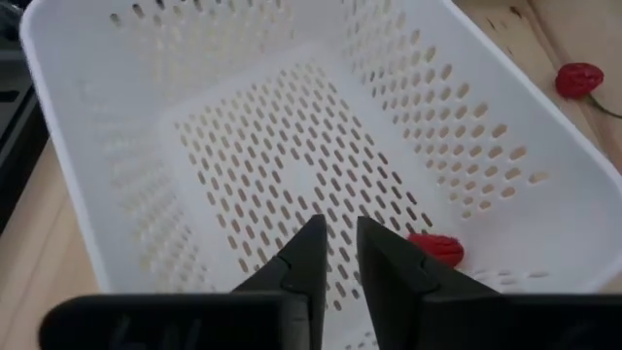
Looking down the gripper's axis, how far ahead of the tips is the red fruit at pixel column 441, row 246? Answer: Around 40 millimeters
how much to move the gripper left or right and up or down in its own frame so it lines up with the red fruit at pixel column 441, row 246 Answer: Right: 54 millimeters; down: 31 millimeters
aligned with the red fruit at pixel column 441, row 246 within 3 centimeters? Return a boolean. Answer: False
